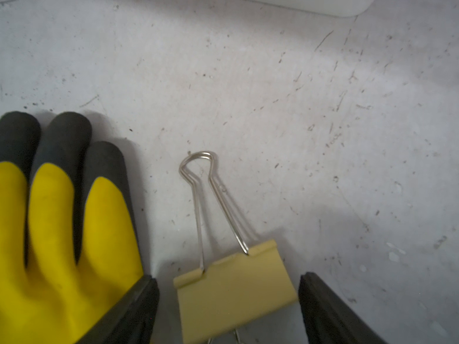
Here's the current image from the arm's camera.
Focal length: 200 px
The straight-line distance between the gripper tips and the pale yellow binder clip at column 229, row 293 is 6 mm.
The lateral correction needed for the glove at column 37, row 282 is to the left.
